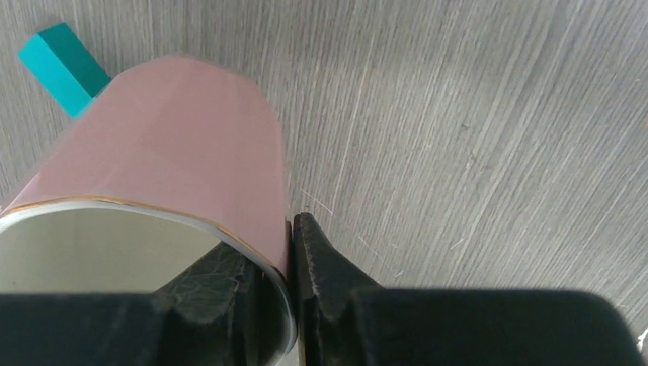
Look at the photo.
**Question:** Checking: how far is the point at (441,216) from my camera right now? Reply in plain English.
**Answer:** The distance from the camera to the point at (441,216) comes out to 290 mm.

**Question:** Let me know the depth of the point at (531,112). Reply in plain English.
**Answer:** Seen from the camera, the point at (531,112) lies at a depth of 243 mm.

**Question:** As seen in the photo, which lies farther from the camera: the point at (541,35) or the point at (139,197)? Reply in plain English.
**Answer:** For the point at (541,35) versus the point at (139,197), the deeper object is the point at (541,35).

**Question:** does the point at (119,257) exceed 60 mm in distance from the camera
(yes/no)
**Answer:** yes

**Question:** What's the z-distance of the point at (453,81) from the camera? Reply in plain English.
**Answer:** Relative to the camera, the point at (453,81) sits at a depth of 240 mm.

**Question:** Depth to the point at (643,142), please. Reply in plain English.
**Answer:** From the viewpoint of this photo, the point at (643,142) is 243 mm away.

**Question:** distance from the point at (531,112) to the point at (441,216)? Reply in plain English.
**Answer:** The distance separating the point at (531,112) and the point at (441,216) is roughly 83 mm.

